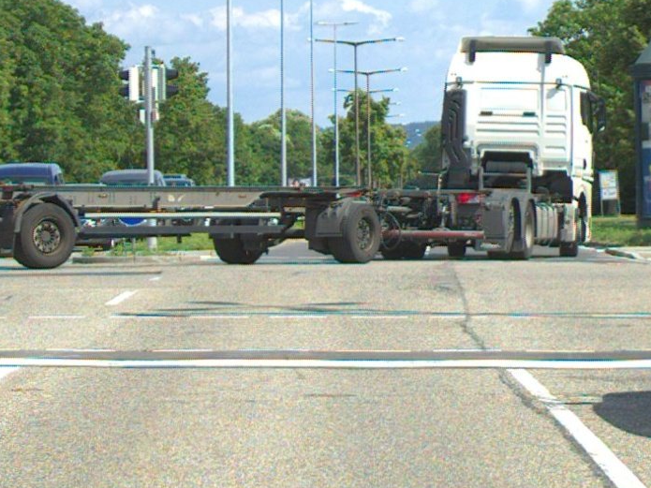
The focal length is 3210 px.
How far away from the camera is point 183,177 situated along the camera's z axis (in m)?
44.4

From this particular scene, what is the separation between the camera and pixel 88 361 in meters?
22.0

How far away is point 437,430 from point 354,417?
30.5 inches

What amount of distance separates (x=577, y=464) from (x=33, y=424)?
3695 millimetres

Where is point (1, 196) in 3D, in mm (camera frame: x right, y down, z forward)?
(-4381, -642, 43362)

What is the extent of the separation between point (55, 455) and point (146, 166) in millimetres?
28550

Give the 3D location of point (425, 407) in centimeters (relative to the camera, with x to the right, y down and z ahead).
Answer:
(57, 93, 1828)

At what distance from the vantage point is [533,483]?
14.2 metres

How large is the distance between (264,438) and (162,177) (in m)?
27.9

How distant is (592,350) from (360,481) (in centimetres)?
928

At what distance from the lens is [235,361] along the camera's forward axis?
72.5 feet

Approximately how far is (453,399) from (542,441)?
2662mm

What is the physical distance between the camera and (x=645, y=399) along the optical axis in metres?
18.9

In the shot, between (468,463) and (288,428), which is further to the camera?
(288,428)

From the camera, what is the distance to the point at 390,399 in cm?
1900

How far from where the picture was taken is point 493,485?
46.6 ft

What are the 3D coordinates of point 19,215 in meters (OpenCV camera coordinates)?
(-4.11, -0.37, 42.95)

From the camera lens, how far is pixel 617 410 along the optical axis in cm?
1810

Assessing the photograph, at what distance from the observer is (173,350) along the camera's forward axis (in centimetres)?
2350
